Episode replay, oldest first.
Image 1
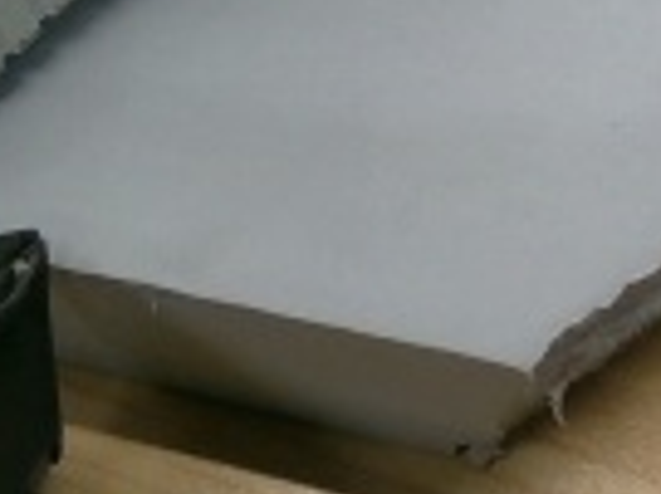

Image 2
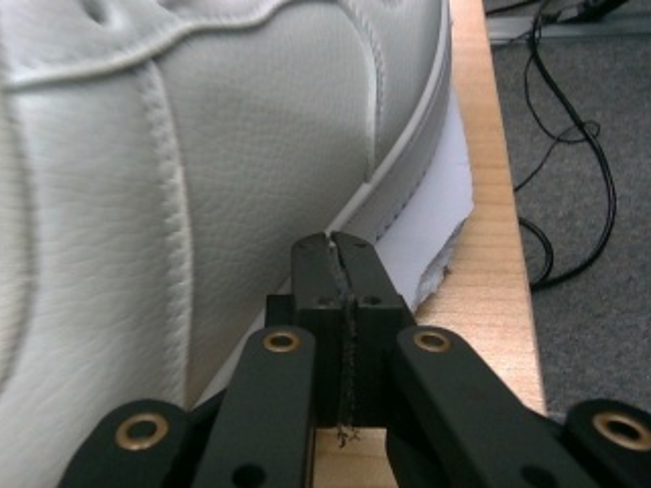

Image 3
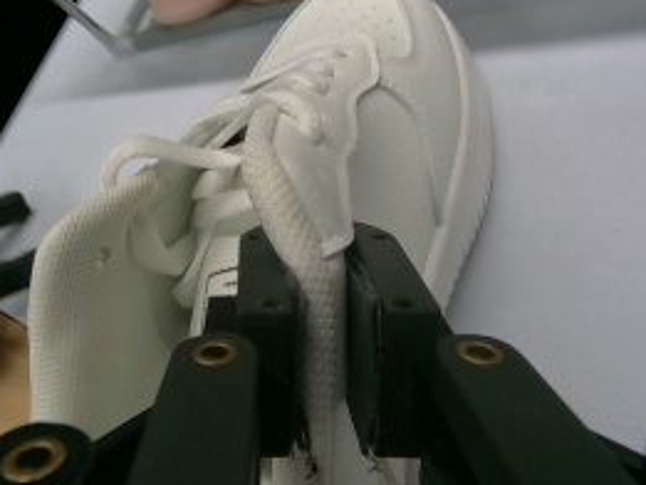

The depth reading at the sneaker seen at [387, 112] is 15.8cm.
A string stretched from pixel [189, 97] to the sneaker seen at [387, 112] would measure 22.1cm.
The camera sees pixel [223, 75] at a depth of 33.2cm.
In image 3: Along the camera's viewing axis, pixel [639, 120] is 18.5cm out.
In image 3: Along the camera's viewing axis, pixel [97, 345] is 11.1cm out.
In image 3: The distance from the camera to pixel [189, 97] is 34.3cm.
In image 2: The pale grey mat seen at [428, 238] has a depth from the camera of 15.6cm.
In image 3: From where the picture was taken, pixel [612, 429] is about 15.4cm away.
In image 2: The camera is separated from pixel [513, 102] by 105.9cm.
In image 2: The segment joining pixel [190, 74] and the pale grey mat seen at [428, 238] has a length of 9.8cm.
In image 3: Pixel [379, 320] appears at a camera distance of 7.6cm.
